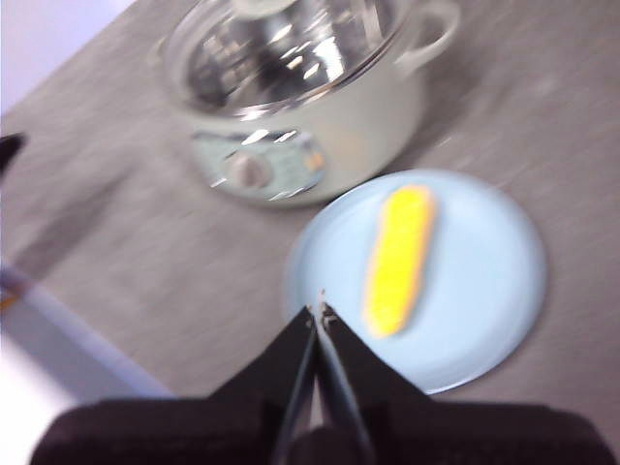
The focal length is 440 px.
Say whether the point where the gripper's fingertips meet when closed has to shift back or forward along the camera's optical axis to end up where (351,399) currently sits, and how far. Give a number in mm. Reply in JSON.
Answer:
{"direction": "back", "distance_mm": 53}

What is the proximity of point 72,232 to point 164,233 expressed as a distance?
0.427 ft

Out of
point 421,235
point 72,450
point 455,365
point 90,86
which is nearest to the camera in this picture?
point 72,450

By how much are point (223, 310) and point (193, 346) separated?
0.041 meters

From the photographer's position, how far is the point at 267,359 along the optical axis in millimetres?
94

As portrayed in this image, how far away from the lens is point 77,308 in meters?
0.457

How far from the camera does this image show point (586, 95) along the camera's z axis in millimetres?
438

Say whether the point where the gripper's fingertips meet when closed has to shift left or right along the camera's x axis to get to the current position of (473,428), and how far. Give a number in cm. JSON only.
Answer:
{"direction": "right", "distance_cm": 1.9}

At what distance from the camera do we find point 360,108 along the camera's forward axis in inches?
14.21

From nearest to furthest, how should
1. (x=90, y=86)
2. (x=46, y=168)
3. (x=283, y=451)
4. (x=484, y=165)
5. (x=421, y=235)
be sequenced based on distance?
(x=283, y=451)
(x=421, y=235)
(x=484, y=165)
(x=46, y=168)
(x=90, y=86)

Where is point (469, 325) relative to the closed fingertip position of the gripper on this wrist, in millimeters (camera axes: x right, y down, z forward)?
(118, 47, 208)

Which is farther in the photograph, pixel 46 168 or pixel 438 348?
pixel 46 168

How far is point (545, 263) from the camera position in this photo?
357 millimetres

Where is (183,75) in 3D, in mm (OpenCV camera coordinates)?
(-132, -153, 430)

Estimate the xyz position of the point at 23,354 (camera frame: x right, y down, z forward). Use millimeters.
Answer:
(-297, 124, 442)

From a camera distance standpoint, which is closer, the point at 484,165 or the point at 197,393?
the point at 197,393

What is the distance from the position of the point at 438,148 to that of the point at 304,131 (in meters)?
0.167

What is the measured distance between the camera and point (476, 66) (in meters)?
0.503

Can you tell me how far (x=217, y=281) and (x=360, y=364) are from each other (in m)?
0.357

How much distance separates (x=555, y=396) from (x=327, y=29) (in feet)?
1.392

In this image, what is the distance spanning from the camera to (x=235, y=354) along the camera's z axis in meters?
0.384

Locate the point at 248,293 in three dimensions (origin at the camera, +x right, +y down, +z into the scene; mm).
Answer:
(-66, 59, 415)

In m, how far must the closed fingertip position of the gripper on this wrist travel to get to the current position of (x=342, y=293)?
0.252

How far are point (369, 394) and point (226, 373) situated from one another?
0.321 meters

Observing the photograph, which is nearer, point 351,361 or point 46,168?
point 351,361

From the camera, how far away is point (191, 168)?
1.755 feet

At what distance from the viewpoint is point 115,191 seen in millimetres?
548
